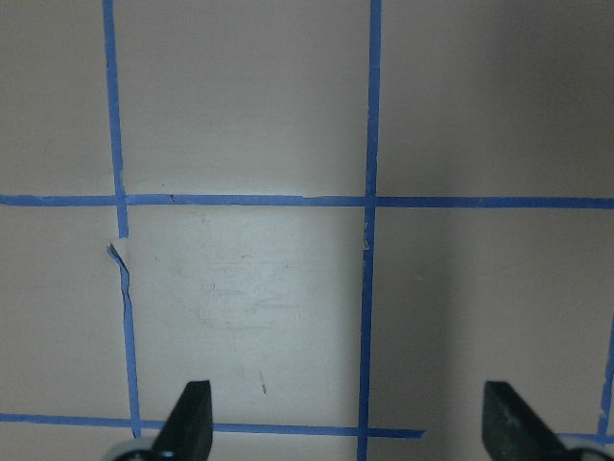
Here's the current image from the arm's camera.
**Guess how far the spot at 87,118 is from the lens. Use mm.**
424mm.

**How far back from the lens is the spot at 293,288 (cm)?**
44.2cm.

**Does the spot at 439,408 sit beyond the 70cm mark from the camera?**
No.

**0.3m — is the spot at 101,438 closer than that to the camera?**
No.

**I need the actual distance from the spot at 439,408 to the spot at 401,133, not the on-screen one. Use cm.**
28.0cm.

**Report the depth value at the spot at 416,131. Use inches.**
16.1in.

